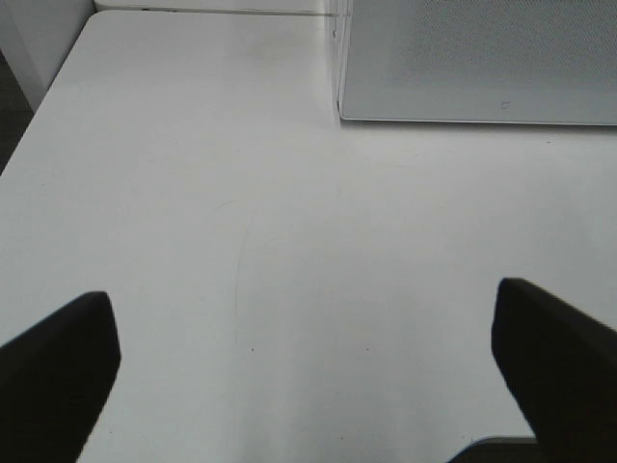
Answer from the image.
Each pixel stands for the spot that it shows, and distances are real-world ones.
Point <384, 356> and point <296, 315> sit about 3.0 inches from each other.
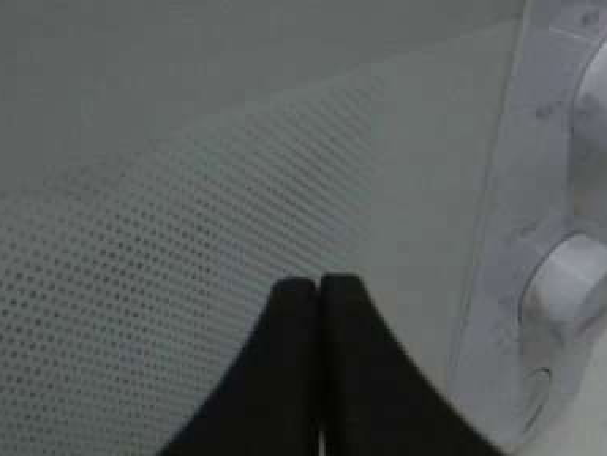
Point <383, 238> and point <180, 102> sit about 2.9 inches from each other.
